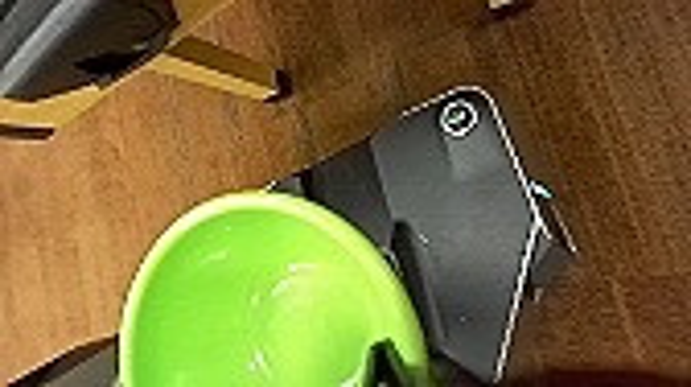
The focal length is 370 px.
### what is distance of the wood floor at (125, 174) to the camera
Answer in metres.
About 1.706 m from the camera.

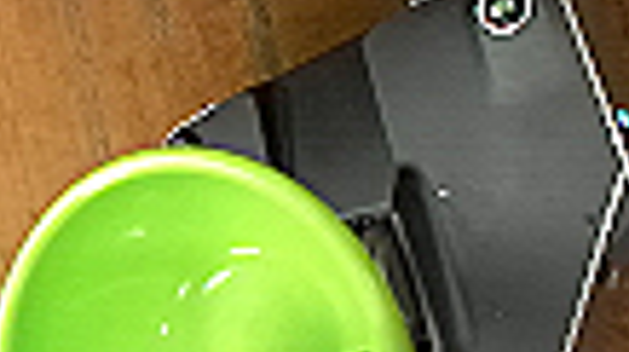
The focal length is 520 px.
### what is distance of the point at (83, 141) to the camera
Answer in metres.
About 1.436 m from the camera.

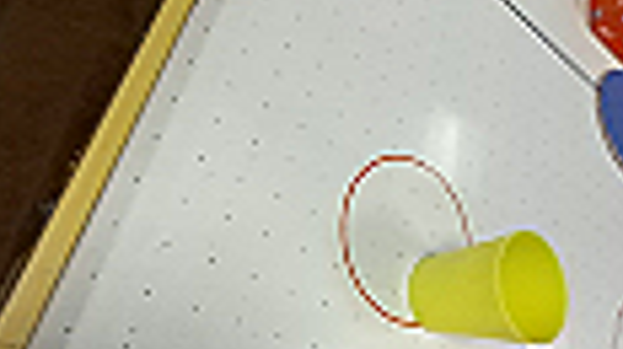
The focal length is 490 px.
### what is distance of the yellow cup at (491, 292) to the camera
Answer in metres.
About 0.272 m from the camera.

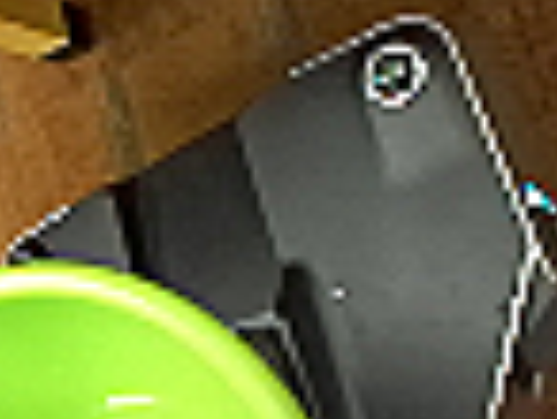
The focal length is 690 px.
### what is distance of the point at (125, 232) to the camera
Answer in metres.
About 0.817 m from the camera.

